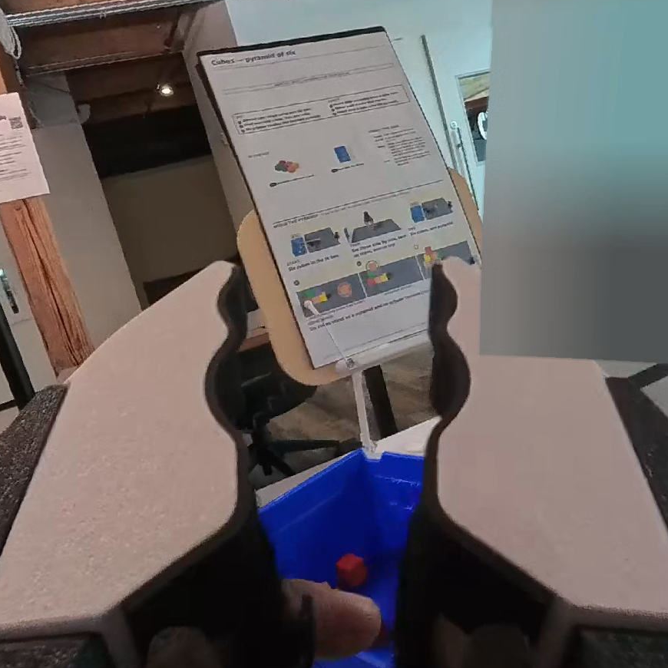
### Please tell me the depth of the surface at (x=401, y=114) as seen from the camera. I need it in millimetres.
Maybe 854 mm.

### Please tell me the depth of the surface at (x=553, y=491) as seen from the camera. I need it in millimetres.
Maybe 76 mm.

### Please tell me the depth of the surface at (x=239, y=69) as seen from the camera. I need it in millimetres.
Maybe 803 mm.

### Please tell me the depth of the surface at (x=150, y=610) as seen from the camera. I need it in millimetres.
Maybe 66 mm.

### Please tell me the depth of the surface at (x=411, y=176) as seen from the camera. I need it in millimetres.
Maybe 837 mm.

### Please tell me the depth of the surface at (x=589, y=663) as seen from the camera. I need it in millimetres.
Maybe 62 mm.

